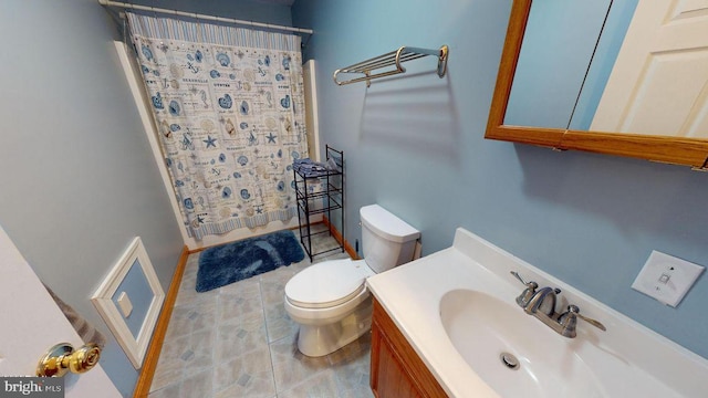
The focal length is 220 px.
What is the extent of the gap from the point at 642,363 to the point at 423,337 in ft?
1.71

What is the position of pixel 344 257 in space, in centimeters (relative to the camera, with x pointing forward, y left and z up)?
(214, 9, -56)

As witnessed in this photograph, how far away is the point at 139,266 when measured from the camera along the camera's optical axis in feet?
4.35

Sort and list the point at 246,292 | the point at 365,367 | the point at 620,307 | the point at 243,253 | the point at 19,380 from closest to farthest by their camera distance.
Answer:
the point at 19,380, the point at 620,307, the point at 365,367, the point at 246,292, the point at 243,253

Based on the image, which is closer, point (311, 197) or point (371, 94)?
point (371, 94)

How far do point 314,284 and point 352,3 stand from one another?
1738 millimetres

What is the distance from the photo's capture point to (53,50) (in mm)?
953

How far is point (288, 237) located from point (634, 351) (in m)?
2.39

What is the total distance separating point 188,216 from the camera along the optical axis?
2090mm

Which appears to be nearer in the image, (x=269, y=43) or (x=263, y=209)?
(x=269, y=43)

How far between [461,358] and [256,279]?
5.75 ft

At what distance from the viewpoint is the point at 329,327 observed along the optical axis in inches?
52.6

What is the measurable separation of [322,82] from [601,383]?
233cm

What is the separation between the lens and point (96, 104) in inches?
46.8

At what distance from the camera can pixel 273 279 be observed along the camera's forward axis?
190cm

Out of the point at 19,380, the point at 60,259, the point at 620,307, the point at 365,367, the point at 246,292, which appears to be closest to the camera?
the point at 19,380

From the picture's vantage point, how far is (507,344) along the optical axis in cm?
75

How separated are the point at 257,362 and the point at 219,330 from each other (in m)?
0.39

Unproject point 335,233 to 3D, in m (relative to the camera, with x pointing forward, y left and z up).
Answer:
(2.46, 0.20, -0.38)

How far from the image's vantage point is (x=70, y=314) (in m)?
0.55

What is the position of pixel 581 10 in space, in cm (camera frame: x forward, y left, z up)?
(56, -58, 48)

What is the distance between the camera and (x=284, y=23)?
2.36 metres

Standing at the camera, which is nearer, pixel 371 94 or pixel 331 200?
pixel 371 94
